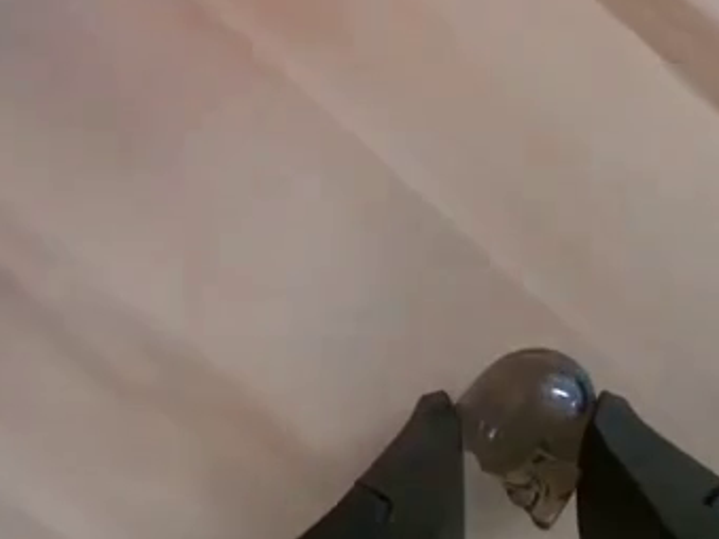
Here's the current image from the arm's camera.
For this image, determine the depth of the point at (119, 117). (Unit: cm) Approx. 12.7 cm
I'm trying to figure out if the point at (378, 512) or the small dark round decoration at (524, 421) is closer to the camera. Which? The point at (378, 512)
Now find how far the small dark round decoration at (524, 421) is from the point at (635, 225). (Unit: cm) Approx. 3.9 cm
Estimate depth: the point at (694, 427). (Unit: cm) Approx. 10.9 cm
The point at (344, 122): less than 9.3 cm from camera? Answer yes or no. No
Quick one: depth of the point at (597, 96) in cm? Approx. 11.2 cm
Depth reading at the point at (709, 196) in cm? Approx. 10.8 cm
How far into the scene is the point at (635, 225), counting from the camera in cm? Approx. 11.1 cm
